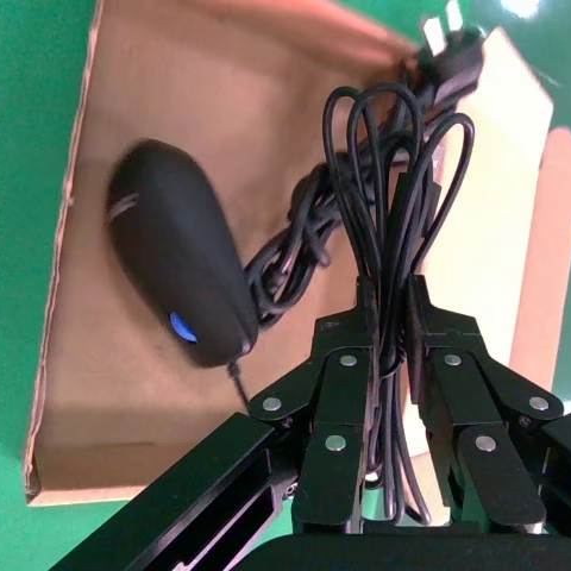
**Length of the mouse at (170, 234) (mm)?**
That's around 112 millimeters.

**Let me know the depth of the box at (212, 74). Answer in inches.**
11 inches from the camera.

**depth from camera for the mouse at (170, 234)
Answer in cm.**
23 centimeters, roughly.

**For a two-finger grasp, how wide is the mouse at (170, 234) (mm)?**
Probably around 51 millimeters.

